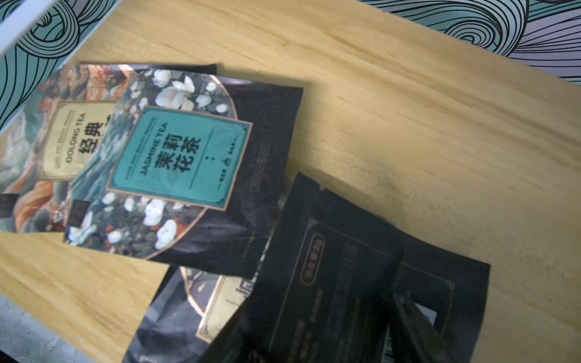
> How far back from the lens is the spot at pixel (377,124)?
I'd estimate 11.5 cm.
> Work out how much farther the spot at pixel (133,98) lies from the camera than the spot at pixel (278,314) does.
Around 4.5 cm deeper.
> Is the spot at pixel (43,112) nearer than 6.5 cm to the camera or not? True or false?
False.
> Tell me how far it is between the spot at pixel (244,195) and the spot at pixel (377,124).
Straight line: 6.9 cm.
